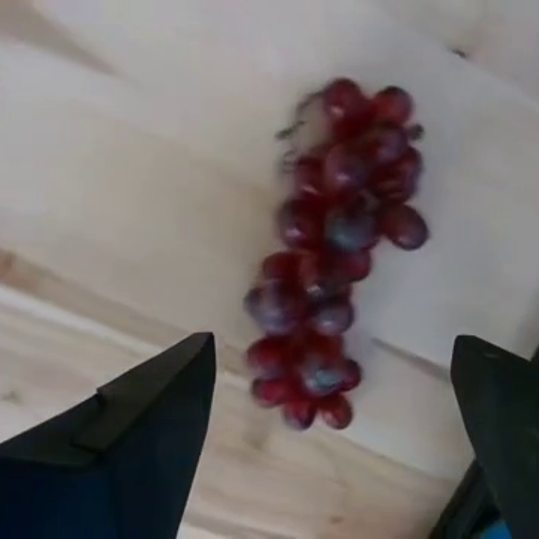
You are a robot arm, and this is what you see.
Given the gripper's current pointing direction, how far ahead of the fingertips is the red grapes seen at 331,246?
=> 7.2 cm.
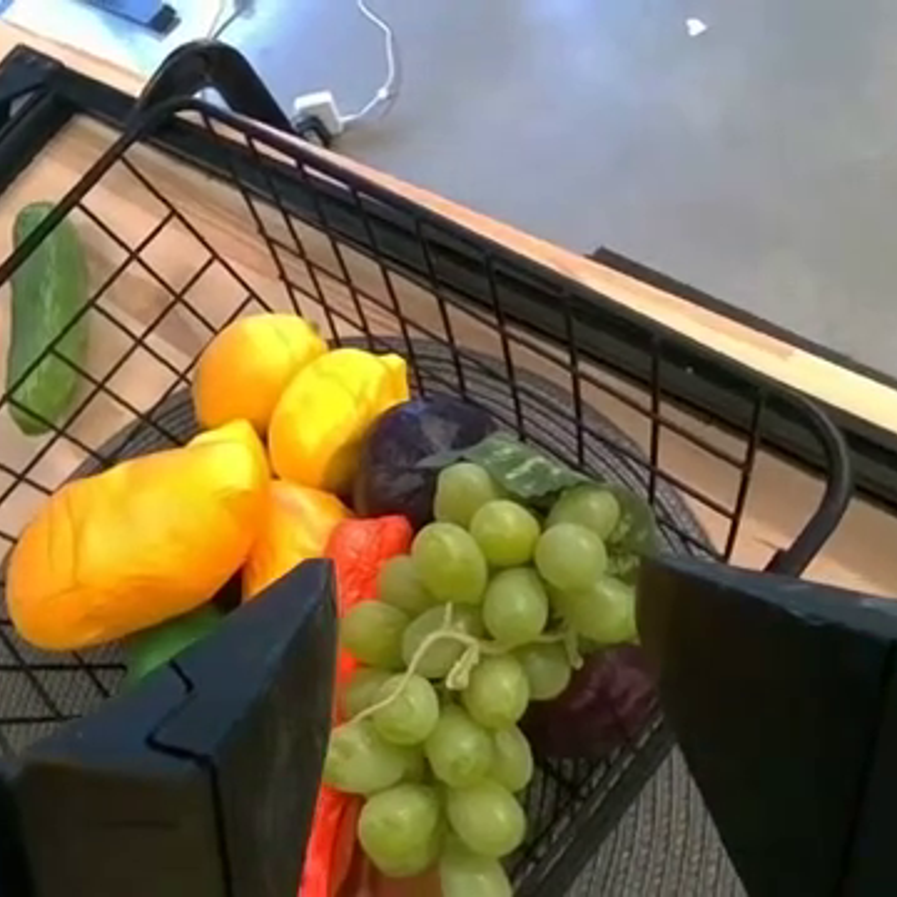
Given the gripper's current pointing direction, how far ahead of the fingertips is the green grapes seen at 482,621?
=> 9.3 cm.
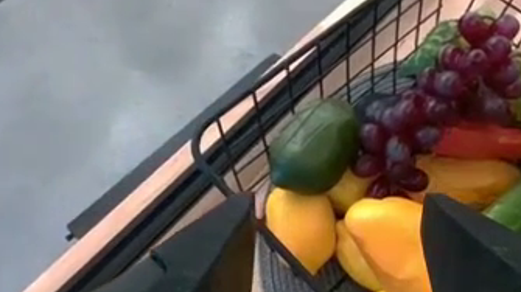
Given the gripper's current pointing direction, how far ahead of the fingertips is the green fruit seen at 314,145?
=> 21.8 cm.
